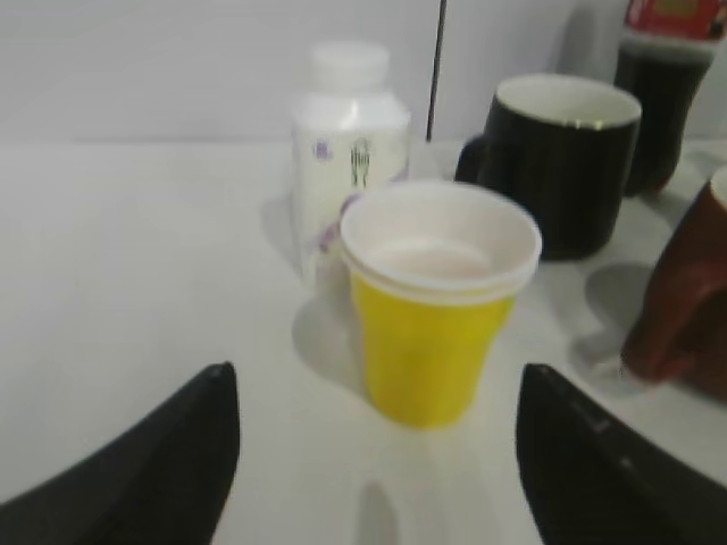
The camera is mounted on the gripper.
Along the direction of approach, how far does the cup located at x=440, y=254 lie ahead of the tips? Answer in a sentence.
The cup located at x=440, y=254 lies ahead of the gripper tips, along the gripper axis, by 4.6 in.

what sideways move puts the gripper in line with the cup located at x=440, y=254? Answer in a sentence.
The lateral shift required before the jaws line up with the cup located at x=440, y=254 is 1.1 in right.

